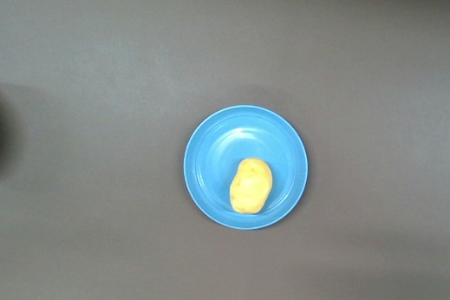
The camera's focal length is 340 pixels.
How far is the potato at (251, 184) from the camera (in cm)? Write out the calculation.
True size ≈ 8.8 cm
Edge pixels: (240, 213), (261, 161)
Apparent size = √((261 − 240)² + (213 − 161)²) = 56 px
Distance from the camera = focal length × true size ÷ apparent size = 340 × 8.8 ÷ 56 = 53.4 cm
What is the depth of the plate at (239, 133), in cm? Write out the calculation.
True size ≈ 19.8 cm
Edge pixels: (245, 105), (245, 229)
Apparent size = 229 − 105 = 124 px
Distance from the camera = focal length × true size ÷ apparent size = 340 × 19.8 ÷ 124 = 54.3 cm
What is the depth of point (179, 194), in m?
0.565
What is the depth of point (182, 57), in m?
0.529
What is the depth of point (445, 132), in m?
0.538
